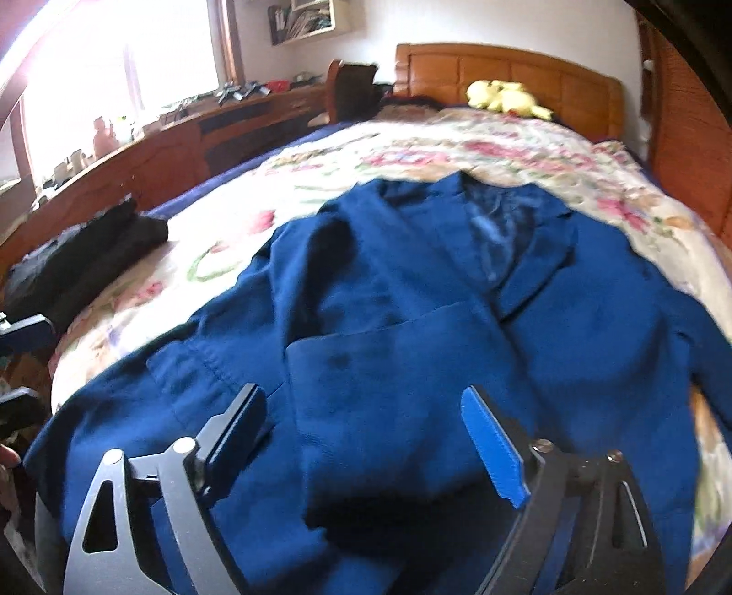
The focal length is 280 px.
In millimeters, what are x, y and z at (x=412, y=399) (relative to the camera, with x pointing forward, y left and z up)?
(139, -25, -46)

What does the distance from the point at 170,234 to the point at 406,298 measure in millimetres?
466

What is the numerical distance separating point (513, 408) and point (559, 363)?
0.233ft

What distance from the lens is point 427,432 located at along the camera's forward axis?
0.124 metres

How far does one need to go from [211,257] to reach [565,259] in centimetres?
43.5

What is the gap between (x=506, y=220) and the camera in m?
0.315

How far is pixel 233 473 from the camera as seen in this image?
0.236 ft

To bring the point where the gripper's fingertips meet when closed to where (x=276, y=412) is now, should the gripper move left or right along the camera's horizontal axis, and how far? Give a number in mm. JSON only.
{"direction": "left", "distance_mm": 54}

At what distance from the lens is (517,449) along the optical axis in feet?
0.213

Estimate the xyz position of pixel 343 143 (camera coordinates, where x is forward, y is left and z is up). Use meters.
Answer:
(0.755, 0.060, 0.510)

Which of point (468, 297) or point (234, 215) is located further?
point (234, 215)

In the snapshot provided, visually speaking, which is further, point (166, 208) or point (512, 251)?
point (166, 208)

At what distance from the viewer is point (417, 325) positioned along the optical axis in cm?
18.1

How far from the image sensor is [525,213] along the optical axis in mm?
324

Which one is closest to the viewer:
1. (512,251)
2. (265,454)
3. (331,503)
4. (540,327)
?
(331,503)

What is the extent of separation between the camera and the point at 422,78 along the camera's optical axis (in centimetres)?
122.2

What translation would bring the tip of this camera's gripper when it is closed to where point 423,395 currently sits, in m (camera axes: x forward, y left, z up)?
(0.011, -0.030, -0.008)

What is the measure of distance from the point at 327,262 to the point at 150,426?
0.193 metres

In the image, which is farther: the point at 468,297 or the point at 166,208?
the point at 166,208

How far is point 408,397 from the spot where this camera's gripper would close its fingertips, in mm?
26

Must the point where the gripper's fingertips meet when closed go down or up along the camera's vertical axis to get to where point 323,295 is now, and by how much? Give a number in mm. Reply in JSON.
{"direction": "up", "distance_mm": 48}

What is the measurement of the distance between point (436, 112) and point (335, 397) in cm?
145.7

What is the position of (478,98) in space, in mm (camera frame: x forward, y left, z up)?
(1031, -578, 1058)

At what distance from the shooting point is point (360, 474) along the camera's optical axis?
0.107m

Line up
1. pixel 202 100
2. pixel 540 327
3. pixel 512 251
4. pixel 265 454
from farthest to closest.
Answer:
pixel 202 100
pixel 512 251
pixel 540 327
pixel 265 454

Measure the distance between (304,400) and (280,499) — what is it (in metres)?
0.056

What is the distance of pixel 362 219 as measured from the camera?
0.971ft
